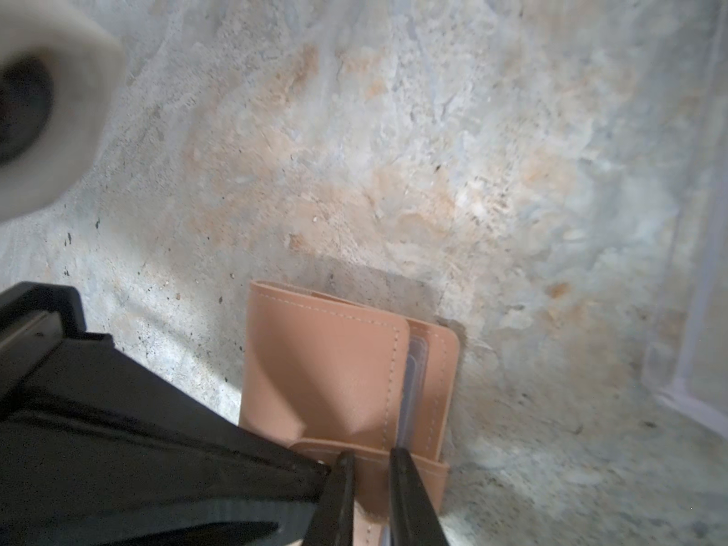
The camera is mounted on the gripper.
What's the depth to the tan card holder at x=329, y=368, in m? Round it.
0.12
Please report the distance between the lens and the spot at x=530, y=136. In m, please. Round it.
0.09
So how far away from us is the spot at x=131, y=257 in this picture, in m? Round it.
0.20
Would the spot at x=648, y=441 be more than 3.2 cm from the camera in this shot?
yep
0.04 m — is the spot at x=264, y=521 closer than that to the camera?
nope
